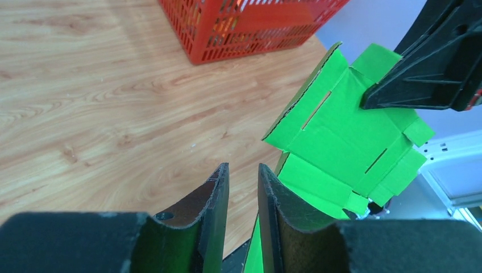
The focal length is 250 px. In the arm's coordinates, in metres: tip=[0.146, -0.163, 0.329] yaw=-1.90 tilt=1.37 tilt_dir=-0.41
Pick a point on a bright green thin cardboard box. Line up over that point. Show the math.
Bright green thin cardboard box: at (350, 161)
Where the gripper would land: (174, 228)
Offset right in the picture ≈ 0.121 m
Offset up in the picture ≈ 0.033 m
Picture right, in the arm's axes = (cos(yaw), sin(yaw)) = (cos(-1.90), sin(-1.90)) = (-0.323, -0.946)
Picture up, in the arm's axes = (-sin(yaw), cos(yaw)) = (0.946, -0.323)
Move = offset right × picture right + offset up × picture up = 0.121 × (-0.323, -0.946) + 0.033 × (0.946, -0.323) = (-0.008, -0.125) m
New position = tip + move = (0.146, -0.163) + (-0.008, -0.125) = (0.138, -0.288) m
Length of the move = √((-0.008)² + (-0.125)²) = 0.125 m
Lined up before the move (within 0.02 m)? 0.125 ≥ 0.02, so no
